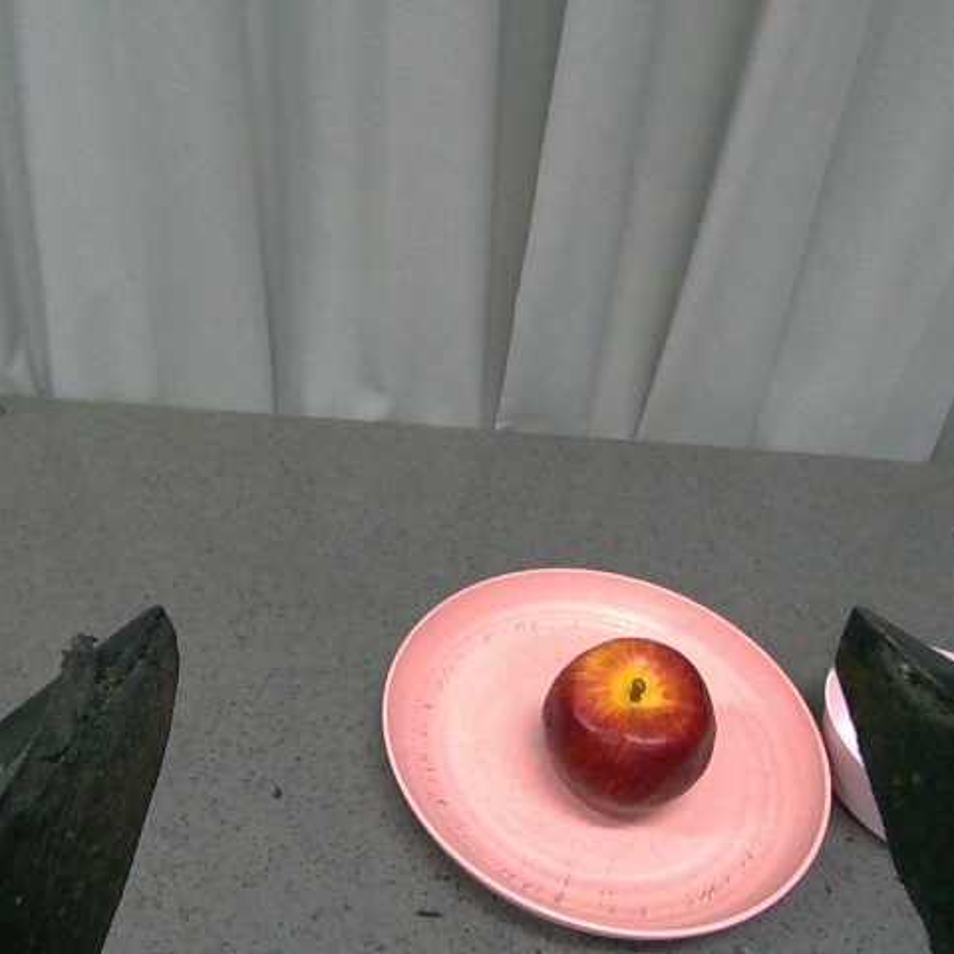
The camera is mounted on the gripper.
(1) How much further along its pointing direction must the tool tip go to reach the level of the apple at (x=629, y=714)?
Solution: 18.1 cm
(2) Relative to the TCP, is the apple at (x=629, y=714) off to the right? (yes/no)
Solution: yes
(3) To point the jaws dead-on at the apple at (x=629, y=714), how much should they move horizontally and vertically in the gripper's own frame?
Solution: 8.2 cm right and 20.2 cm down
